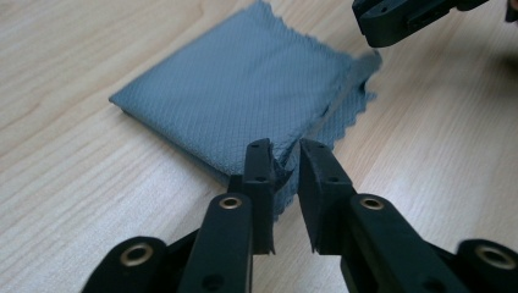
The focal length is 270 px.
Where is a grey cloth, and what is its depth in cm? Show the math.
Pixel: (255, 83)
Opposite edges: (193, 41), (333, 141)
Apparent span = √((333 − 193)² + (141 − 41)²) = 172 px
Actual span ≈ 11.6 cm
Depth = focal length × actual span ÷ apparent span = 270 × 11.6 ÷ 172 = 18.2 cm
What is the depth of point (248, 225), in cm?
6.2
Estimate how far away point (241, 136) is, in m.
0.146
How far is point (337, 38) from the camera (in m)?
0.205
